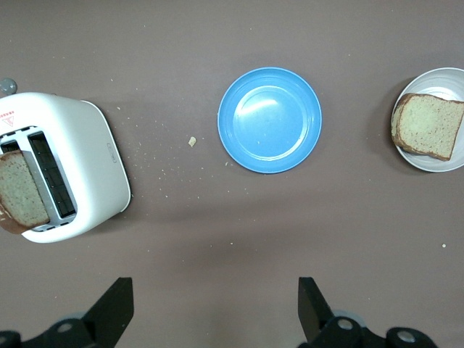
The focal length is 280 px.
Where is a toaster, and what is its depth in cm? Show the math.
Pixel: (61, 134)
Edge pixels: (44, 93), (82, 233)
Span in the image = √((82 - 44)² + (233 - 93)²) = 145 px
True span ≈ 21.0 cm
Distance from the camera = focal length × true span / span in the image = 280 × 21.0 / 145 = 40.6 cm
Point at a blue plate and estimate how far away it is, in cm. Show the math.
Pixel: (270, 115)
Edge pixels: (270, 67), (270, 172)
Span in the image = 172 - 67 = 105 px
True span ≈ 19.8 cm
Distance from the camera = focal length × true span / span in the image = 280 × 19.8 / 105 = 52.8 cm
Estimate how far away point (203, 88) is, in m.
0.545
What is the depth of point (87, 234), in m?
0.583
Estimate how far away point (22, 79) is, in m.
0.539
